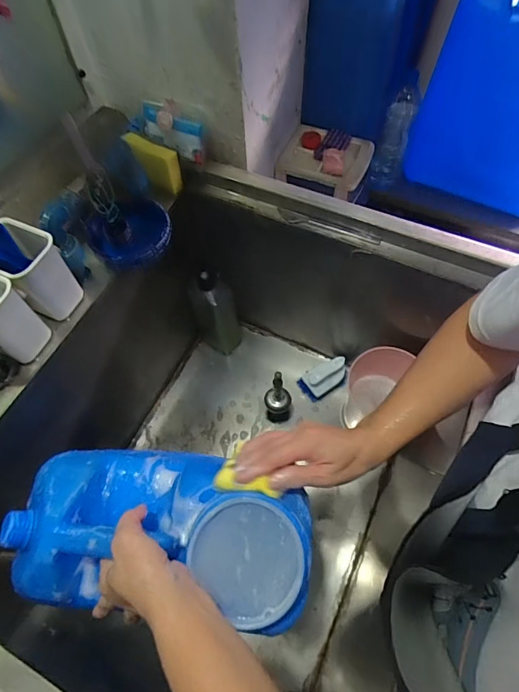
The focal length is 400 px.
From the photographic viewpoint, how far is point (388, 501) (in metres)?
0.784

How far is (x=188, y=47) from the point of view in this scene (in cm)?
51.6

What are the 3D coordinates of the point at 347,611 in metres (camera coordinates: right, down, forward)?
(0.157, 0.473, 0.706)

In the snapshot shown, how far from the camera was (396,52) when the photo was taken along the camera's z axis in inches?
32.49

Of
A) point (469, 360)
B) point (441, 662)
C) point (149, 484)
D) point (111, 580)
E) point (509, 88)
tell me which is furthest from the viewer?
point (509, 88)

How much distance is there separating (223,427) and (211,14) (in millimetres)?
689

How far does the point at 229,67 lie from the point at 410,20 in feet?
1.583

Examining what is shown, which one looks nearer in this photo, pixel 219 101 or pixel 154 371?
pixel 219 101

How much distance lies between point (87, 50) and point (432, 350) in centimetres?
62.7

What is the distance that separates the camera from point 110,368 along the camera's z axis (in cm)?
83.9

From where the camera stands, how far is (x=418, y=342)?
739 mm

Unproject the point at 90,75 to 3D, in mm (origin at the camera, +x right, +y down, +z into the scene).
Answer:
(-257, -411, 601)

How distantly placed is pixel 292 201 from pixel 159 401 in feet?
1.729

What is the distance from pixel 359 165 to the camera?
0.757 meters

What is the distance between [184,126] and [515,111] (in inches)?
23.49

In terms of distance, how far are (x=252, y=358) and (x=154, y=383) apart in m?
0.231

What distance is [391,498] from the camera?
2.578 ft

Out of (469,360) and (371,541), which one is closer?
(469,360)

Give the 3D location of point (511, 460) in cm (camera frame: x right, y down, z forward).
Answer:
(15.6, 7.1, 24.5)

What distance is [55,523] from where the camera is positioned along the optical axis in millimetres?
388

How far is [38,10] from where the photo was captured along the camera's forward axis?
0.487m

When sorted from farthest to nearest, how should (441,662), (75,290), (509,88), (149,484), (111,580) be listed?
(509,88)
(75,290)
(149,484)
(111,580)
(441,662)

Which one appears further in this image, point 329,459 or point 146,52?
point 146,52
